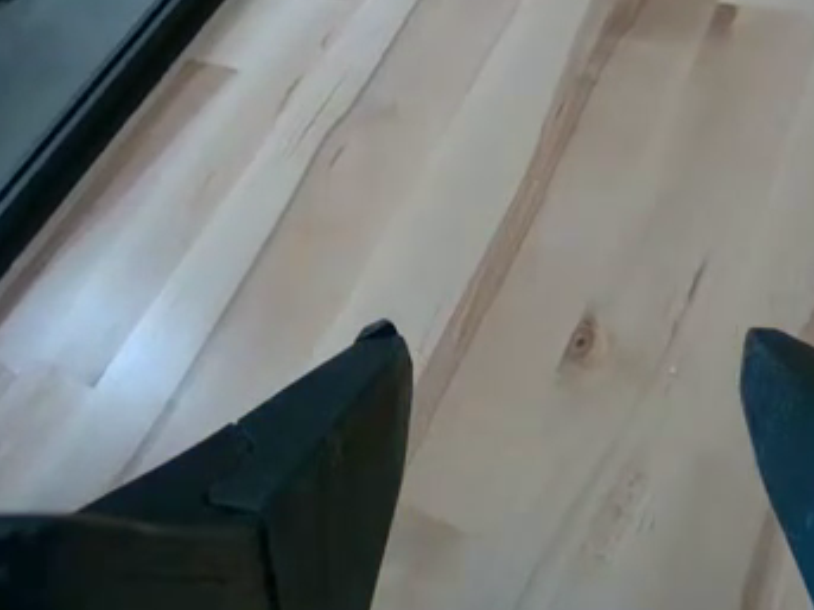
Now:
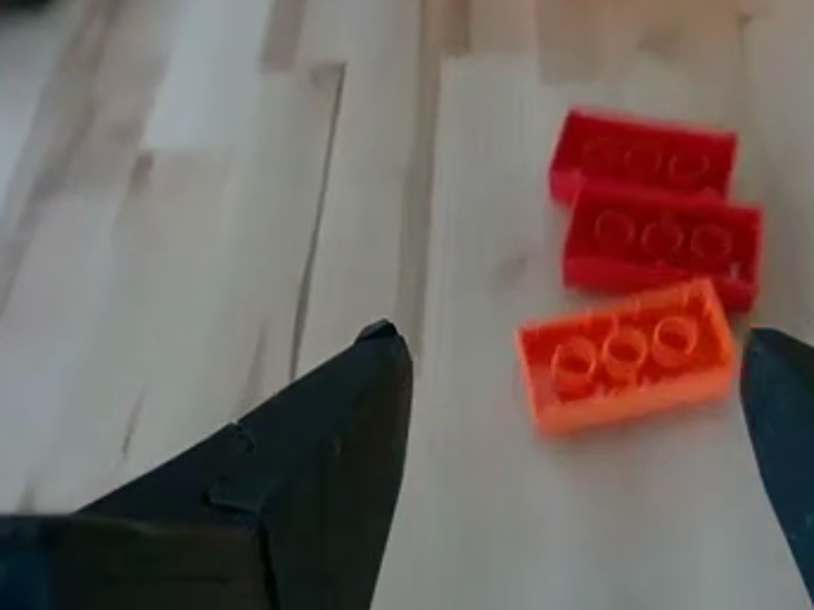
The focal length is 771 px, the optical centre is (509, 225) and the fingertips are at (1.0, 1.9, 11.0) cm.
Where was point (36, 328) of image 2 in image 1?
[603, 161]
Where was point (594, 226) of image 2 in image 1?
out of view
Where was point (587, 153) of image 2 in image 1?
out of view
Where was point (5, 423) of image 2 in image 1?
[566, 249]
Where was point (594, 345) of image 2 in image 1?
out of view
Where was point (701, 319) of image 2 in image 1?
out of view
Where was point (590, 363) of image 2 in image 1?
out of view
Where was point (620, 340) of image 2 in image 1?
out of view
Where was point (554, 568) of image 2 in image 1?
out of view
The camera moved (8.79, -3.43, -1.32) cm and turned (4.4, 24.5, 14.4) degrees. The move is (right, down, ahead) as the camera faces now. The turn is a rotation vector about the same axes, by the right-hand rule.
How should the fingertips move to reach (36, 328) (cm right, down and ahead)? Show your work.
In image 1: (603, 161)
Lens distortion: small
Corrected for the turn = (603, 161) rotated by (-4.4, -24.5, -14.4) degrees = (257, 240)
Parallax in x = 257 − 36 = 221 px
Pixels from centre = 257 − 509 = -252 px
Depth = (focal length × move right − pixels from centre × move ahead) / parallax = (771 × 8.79 − (-252) × (-1.32)) / 221 = (6777.09 − 332.64) / 221 = 6444.45 / 221 = 29.2 cm
Right of the camera ≈ -18.1 cm
Down from the camera ≈ 4.0 cm
From the fingertips = (right, down, depth) − fingertips = (-18.1, 4.0, 29.2) − (1.0, 1.9, 11.0) = (-19.1, 2.1, 18.2) cm
Between the fingers? no
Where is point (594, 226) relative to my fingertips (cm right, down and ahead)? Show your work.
In image 1: out of view, so can't triangulate
Depth by eye ≈ 26.4 cm
Right of the camera = (x − centre x) × depth / focal length = (594 − 509) × 26.4 / 771 = 2.9 cm
Down from the camera = (y − centre y) × depth / focal length = (226 − 225) × 26.4 / 771 = 0.0 cm
From the fingertips = (right, down, depth) − fingertips = (2.9, 0.0, 26.4) − (1.0, 1.9, 11.0) = (1.9, -1.9, 15.4) cm
Between the fingers? no
